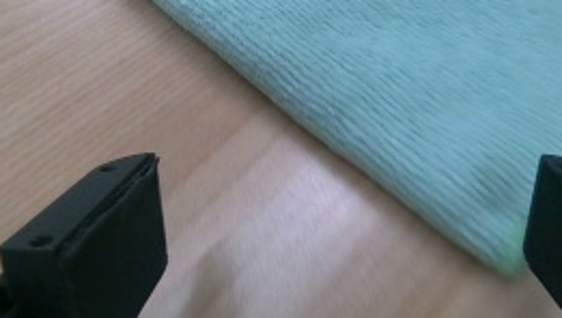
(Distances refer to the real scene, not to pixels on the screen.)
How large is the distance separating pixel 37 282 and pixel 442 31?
0.132m

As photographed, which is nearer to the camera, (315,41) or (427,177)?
(427,177)

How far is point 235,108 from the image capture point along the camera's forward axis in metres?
0.142

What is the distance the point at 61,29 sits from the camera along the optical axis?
0.531 feet

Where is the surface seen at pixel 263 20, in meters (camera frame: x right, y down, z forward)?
(-0.005, -0.045, 0.154)

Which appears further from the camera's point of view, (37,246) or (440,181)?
(440,181)

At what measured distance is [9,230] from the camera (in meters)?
0.130

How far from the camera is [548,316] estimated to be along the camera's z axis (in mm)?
107

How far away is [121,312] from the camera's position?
8.1 cm

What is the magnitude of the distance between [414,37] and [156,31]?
8.4cm

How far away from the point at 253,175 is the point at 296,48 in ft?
0.147

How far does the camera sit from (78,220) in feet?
0.241

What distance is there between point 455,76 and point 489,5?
0.032 metres

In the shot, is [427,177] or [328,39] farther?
[328,39]

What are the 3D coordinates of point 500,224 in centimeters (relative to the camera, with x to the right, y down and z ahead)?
(5.8, 1.7, 11.7)

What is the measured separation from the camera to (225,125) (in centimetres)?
14.0

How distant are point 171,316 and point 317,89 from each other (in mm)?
76

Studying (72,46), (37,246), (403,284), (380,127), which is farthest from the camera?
(72,46)

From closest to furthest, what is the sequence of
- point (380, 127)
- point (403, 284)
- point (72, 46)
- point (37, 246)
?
1. point (37, 246)
2. point (403, 284)
3. point (380, 127)
4. point (72, 46)

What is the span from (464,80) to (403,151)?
3.2 cm

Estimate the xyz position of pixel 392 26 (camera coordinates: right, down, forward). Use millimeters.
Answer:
(37, -43, 151)

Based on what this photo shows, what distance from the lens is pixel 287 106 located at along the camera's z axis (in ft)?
0.459

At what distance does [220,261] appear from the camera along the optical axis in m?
0.121
